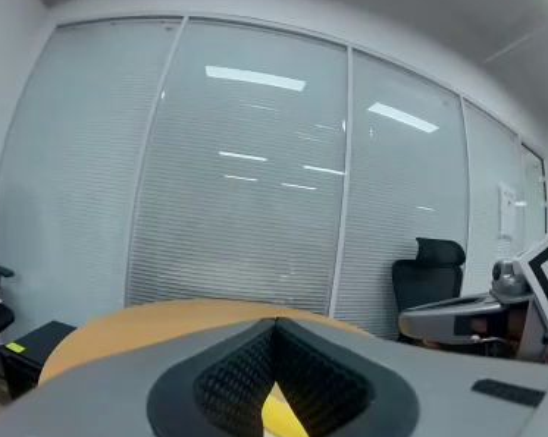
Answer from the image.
From where the picture was taken, the corn cob at (278,408) is about 322 millimetres away.
The camera is separated from pixel (395,236) by 1230 millimetres.
The vector from the corn cob at (278,408) to pixel (163,156) has a length of 1121 millimetres.
Pixel (363,248) appears at a camera distance of 1190 millimetres.
Of pixel (444,66) and pixel (110,279), the one nearer the lens is pixel (110,279).
Between pixel (385,213) and pixel (163,156), the one lying at greater depth is pixel (385,213).
